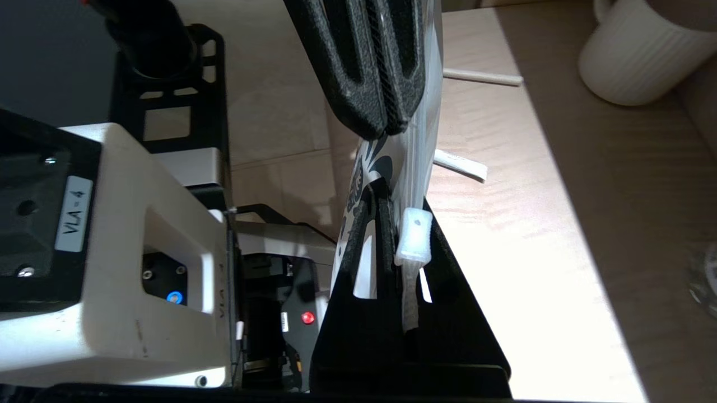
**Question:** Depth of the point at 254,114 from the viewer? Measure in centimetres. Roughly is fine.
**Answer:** 130

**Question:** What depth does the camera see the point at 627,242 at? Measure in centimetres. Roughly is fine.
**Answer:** 32

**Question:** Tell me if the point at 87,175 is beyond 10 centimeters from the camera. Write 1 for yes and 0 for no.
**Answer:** 1

